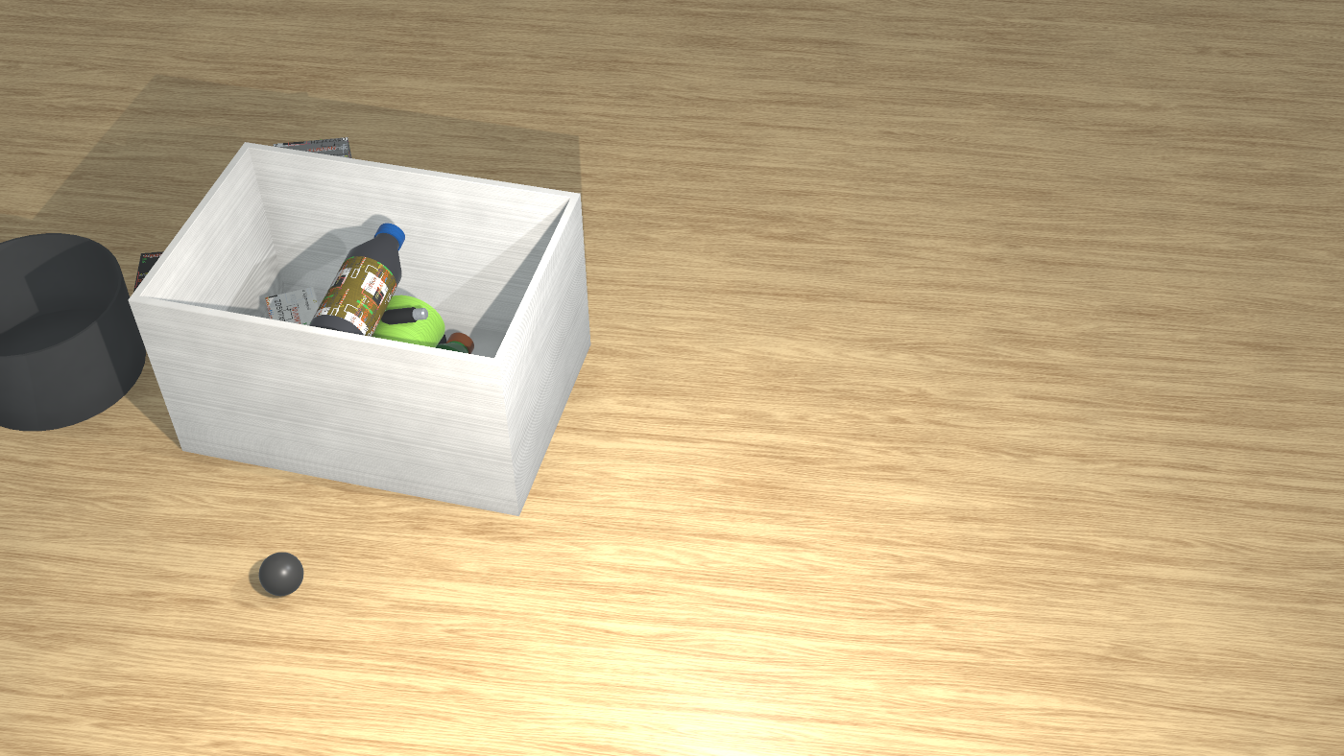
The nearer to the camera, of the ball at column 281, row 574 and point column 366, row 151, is the ball at column 281, row 574.
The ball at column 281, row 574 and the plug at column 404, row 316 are 0.3 m apart.
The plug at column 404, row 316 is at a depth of 1.6 m.
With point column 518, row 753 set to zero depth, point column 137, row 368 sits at 0.3 m.
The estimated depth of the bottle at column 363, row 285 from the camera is 1.5 m.
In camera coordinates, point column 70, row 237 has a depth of 1.7 m.
